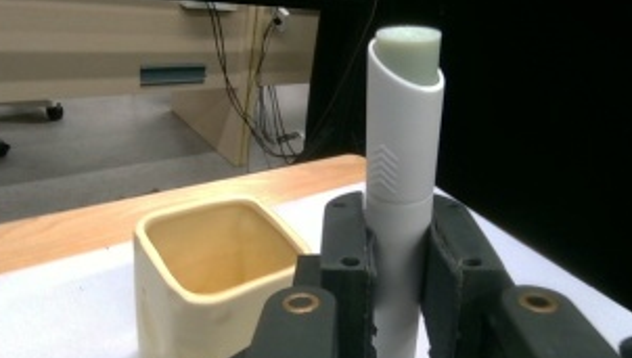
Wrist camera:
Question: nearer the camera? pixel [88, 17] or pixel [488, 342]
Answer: Pixel [488, 342]

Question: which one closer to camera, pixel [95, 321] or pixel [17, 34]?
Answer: Pixel [95, 321]

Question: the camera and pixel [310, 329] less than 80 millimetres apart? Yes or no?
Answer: Yes

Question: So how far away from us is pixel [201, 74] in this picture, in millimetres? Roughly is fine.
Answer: About 1537 millimetres

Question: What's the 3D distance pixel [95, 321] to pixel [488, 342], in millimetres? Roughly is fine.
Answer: About 320 millimetres

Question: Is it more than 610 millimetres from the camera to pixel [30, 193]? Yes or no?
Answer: Yes

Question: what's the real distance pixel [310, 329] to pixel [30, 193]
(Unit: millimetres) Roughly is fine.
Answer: About 1642 millimetres

